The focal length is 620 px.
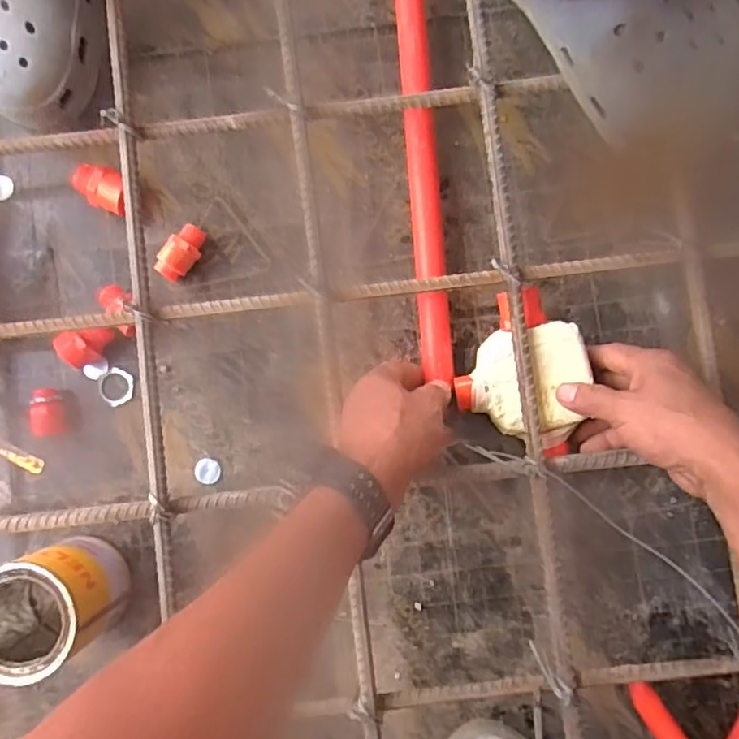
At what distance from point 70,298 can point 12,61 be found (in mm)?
191

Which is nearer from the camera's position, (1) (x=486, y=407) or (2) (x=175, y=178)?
(1) (x=486, y=407)

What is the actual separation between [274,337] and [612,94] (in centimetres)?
32.8

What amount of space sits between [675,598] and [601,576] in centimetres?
6.2

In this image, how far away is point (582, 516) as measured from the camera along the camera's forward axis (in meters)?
0.533

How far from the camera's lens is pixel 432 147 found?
0.515 meters

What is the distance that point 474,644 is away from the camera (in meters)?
0.524

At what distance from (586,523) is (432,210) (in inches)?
11.61

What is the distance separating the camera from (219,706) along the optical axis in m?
0.265

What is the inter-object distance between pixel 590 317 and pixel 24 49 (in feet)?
1.679

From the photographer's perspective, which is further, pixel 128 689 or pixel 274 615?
pixel 274 615

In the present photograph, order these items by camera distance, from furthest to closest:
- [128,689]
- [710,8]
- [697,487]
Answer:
1. [710,8]
2. [697,487]
3. [128,689]

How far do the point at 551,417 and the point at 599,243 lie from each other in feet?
0.566

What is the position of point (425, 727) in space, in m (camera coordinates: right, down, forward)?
(0.047, 0.299, 0.521)

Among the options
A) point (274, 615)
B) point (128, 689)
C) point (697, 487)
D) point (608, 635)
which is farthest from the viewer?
point (608, 635)

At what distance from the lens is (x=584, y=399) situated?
1.508 feet

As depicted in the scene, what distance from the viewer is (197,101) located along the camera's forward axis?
561 mm

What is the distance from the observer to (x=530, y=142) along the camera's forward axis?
0.548 m

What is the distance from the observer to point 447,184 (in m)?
0.546

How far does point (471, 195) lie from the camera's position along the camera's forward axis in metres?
0.548

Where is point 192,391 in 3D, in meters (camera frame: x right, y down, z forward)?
(-0.155, 0.019, 0.545)

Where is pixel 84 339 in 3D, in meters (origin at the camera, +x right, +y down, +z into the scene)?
(-0.237, -0.025, 0.519)
